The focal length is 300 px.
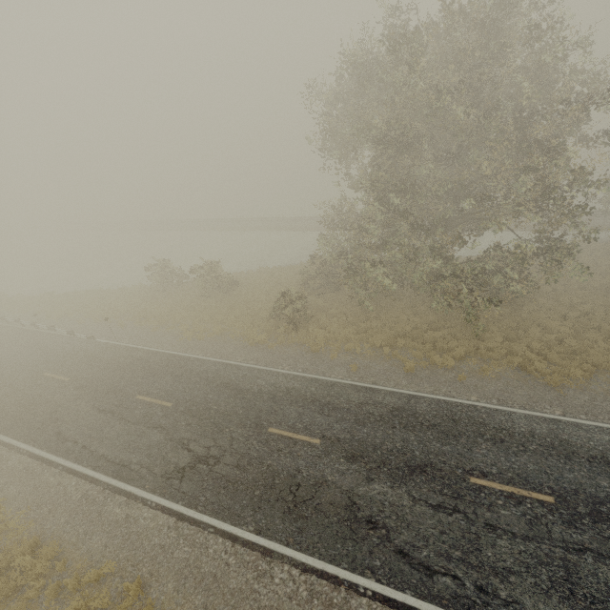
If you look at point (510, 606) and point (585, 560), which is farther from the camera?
point (585, 560)

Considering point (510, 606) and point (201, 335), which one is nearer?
point (510, 606)

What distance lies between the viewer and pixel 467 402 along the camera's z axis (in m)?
12.8

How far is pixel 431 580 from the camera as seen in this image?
7.90 m

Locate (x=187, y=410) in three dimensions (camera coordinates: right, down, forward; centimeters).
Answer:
(-541, 484, 1402)

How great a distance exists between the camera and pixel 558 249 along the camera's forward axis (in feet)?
45.0

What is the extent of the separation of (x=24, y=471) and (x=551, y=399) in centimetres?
2187

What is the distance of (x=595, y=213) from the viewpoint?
31.7 meters

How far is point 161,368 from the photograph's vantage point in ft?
56.2

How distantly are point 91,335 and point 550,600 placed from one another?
1037 inches

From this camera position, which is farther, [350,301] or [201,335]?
[350,301]

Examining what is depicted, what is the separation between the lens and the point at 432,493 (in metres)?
9.70

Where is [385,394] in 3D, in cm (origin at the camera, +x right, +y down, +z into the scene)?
(362, 401, 1373)

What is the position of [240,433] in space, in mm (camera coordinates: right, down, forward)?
(-2652, 5283, 12570)

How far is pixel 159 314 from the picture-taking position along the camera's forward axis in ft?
76.9

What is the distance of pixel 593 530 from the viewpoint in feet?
27.5

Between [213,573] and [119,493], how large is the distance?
483 cm

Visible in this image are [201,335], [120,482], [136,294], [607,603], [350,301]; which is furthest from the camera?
[136,294]

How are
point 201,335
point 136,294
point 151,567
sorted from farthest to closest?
point 136,294 → point 201,335 → point 151,567
